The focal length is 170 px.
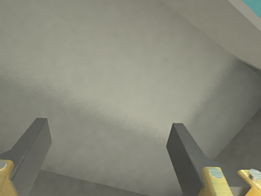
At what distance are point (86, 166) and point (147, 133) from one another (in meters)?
0.069

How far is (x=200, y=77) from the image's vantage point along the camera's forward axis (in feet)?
0.510

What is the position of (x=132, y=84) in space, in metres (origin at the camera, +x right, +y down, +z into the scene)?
(0.001, -0.011, 0.141)

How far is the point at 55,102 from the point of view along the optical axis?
5.07 inches

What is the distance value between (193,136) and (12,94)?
0.563 feet

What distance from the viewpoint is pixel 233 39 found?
0.122m

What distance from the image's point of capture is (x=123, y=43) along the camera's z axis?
0.127 meters

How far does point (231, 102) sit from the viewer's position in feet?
0.577

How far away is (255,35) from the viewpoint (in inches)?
4.03

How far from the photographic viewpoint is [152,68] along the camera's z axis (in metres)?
0.140

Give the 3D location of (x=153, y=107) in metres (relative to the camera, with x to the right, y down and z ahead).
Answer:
(0.021, 0.009, 0.155)

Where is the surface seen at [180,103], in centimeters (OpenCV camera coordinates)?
(4.6, 0.6, 16.1)

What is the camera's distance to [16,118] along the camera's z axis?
12.5 centimetres

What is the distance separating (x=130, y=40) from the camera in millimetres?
127
